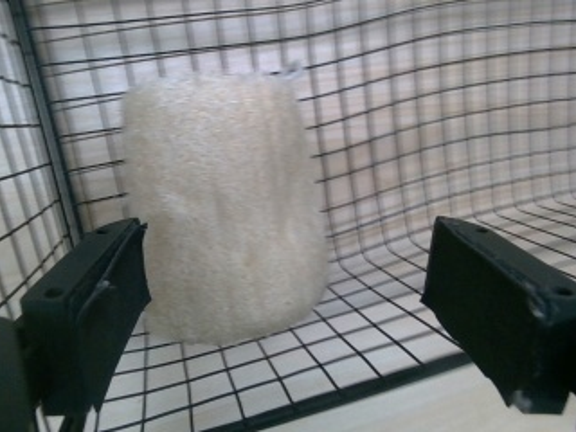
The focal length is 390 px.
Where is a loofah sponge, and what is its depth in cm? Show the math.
Pixel: (220, 186)
Endpoints: (205, 76), (243, 338)
Apparent size = √((243 − 205)² + (338 − 76)²) = 265 px
True size ≈ 7.4 cm
Distance from the camera = focal length × true size ÷ apparent size = 390 × 7.4 ÷ 265 = 10.9 cm
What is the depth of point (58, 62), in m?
0.14
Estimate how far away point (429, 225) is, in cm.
19.8
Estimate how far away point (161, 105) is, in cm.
10.7
